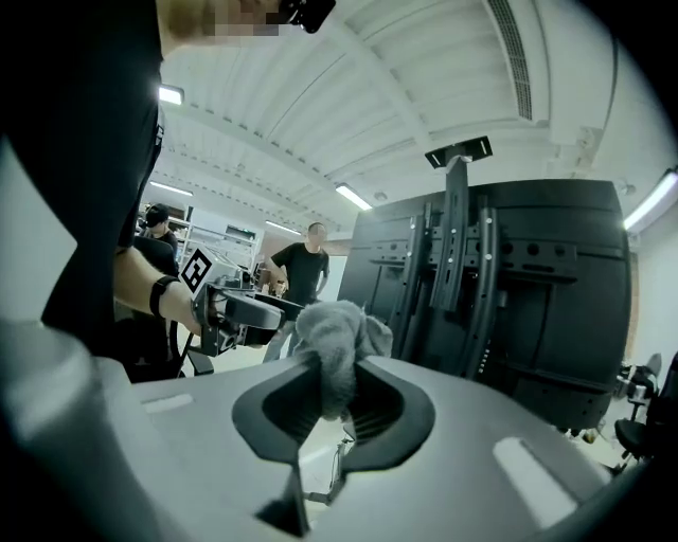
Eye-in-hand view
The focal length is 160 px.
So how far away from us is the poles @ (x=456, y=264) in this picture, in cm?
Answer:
around 38.6 cm
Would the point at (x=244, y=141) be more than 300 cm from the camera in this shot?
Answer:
no
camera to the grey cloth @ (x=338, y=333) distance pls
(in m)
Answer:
around 0.095 m
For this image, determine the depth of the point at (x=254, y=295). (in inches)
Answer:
around 9.8 in
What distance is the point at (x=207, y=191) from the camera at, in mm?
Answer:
around 3530 mm
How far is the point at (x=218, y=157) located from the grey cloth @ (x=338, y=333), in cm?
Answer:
around 372.4 cm
